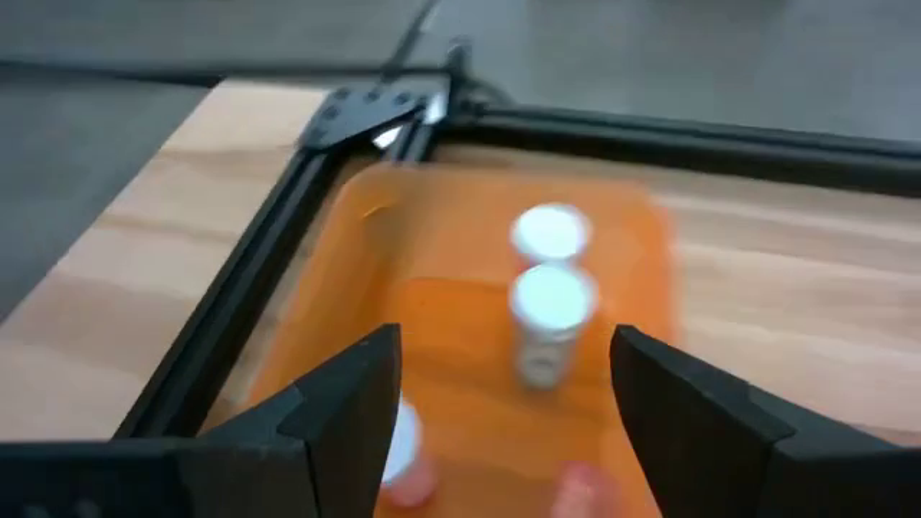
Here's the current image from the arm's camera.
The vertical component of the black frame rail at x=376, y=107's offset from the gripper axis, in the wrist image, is 4.8 centimeters up.
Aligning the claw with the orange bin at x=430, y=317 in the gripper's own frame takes 2.7 centimeters to the left and 4.6 centimeters down.
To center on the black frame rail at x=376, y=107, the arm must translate left.
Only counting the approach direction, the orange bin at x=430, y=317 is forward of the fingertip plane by 10.7 centimeters.
